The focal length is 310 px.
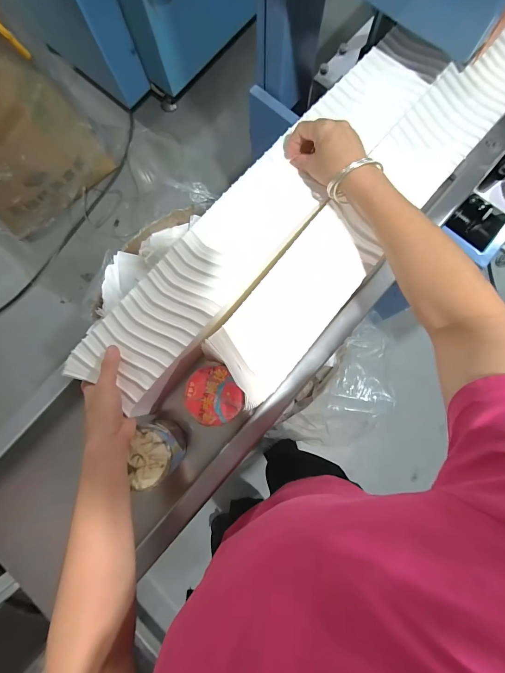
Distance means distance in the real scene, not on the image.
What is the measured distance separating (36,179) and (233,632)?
155.9 cm

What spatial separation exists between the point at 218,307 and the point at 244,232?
0.12m

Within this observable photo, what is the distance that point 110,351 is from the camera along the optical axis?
0.41 m

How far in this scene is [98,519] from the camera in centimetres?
33.7

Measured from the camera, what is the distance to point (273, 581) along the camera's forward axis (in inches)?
9.22

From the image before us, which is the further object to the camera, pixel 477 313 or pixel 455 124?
pixel 455 124

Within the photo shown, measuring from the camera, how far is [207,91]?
1.60 meters

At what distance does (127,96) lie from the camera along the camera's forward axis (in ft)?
4.80

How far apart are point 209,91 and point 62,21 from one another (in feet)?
2.17

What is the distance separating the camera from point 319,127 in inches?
15.58

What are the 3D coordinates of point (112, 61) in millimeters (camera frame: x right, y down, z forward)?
(-589, -1155, 1306)

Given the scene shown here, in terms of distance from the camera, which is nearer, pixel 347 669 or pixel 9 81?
pixel 347 669

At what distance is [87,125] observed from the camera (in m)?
1.33

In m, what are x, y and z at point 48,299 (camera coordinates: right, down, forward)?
(-0.990, -0.178, 1.512)

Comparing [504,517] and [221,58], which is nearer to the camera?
[504,517]

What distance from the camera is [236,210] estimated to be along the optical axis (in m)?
0.46

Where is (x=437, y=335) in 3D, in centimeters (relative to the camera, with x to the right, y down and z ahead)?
(20.0, -0.2, 34.0)

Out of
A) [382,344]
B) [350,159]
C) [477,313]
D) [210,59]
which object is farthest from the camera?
[210,59]

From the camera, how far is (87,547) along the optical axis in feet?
1.07

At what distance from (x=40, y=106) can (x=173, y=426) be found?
134.3cm

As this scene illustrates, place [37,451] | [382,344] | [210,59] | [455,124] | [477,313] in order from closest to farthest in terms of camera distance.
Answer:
[477,313] < [455,124] < [37,451] < [382,344] < [210,59]

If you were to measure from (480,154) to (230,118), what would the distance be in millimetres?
1413

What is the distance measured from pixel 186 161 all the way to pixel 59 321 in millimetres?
1032
